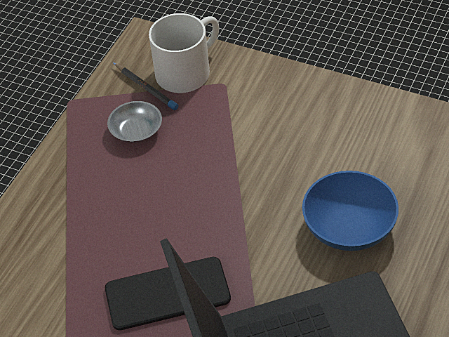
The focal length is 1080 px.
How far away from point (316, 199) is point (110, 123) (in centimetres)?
32.2

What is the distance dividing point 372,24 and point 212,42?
3.529 ft

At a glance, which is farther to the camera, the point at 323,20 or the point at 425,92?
the point at 323,20

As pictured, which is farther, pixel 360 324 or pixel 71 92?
pixel 71 92

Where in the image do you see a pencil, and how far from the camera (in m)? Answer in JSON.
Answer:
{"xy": [147, 87], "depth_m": 1.591}

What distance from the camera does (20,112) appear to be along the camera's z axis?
2499 mm

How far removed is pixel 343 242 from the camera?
139.8 centimetres

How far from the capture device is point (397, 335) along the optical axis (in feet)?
4.24

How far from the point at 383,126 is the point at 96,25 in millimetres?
1303

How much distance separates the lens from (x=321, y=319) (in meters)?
1.31

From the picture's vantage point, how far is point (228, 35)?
262.4 cm

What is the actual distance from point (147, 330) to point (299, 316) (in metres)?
0.19

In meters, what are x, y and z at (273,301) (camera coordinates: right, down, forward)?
(0.061, 0.164, 1.333)

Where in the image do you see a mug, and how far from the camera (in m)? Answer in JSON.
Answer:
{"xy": [185, 62], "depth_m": 1.548}

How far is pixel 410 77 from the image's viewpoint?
2494mm

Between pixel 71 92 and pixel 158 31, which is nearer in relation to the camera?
pixel 158 31

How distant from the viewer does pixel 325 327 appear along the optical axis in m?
1.30

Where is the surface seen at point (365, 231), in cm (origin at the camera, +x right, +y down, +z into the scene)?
(18.4, 8.2, 140.7)

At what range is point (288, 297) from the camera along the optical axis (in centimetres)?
133.6
